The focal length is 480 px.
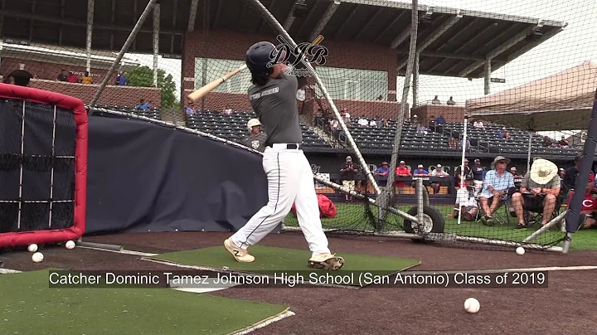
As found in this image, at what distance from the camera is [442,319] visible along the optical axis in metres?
2.86

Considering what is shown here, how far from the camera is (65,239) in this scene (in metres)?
5.49

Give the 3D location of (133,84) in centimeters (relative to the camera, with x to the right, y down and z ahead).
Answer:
(-524, -264, 1535)

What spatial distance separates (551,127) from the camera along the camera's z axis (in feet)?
36.1

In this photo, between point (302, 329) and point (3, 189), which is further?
point (3, 189)

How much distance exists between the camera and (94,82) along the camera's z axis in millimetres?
11484

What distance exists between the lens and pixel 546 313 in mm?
3025

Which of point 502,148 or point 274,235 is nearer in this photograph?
point 274,235

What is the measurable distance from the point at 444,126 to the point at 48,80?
42.2 feet

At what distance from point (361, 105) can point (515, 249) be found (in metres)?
12.4

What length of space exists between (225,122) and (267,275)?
34.6ft

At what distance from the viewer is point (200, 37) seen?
19.0 metres

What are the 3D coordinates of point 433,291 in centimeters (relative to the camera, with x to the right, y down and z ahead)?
(100, 92, 360)

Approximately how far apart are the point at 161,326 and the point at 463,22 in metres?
21.9

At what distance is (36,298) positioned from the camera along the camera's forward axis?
121 inches

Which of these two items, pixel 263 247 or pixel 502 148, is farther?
pixel 502 148

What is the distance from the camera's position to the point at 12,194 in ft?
16.5

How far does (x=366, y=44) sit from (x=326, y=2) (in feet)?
12.3

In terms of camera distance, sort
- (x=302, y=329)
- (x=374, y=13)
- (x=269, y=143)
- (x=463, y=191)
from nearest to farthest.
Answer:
(x=302, y=329)
(x=269, y=143)
(x=463, y=191)
(x=374, y=13)

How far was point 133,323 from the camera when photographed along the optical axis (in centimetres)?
258

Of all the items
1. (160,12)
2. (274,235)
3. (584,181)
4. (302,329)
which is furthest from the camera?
(160,12)

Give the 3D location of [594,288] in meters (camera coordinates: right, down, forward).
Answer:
(2.32, 0.95, 3.79)

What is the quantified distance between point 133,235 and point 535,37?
8.14m
